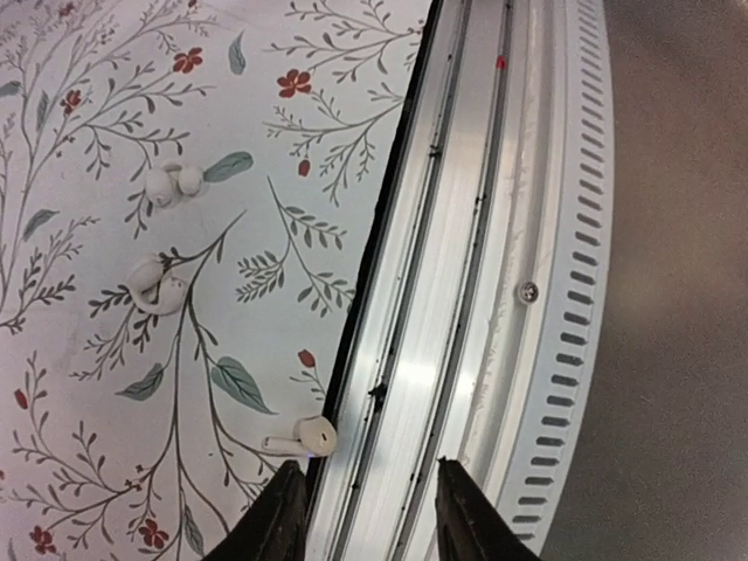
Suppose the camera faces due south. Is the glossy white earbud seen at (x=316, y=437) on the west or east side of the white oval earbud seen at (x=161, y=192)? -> west
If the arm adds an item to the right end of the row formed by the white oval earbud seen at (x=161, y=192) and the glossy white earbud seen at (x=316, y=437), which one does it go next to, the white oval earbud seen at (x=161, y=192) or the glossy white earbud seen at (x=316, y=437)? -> the glossy white earbud
